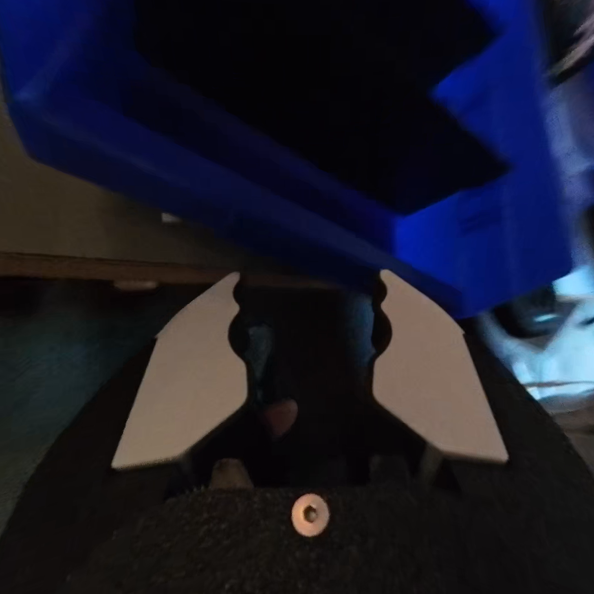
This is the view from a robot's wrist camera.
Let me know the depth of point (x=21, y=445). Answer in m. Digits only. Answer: 0.624
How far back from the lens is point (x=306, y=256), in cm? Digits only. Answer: 14.2
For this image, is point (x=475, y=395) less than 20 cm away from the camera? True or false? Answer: True
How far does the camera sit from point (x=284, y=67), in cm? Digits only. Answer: 14.4
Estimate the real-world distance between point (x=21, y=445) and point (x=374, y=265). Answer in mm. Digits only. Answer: 788
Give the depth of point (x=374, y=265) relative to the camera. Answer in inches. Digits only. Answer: 5.7
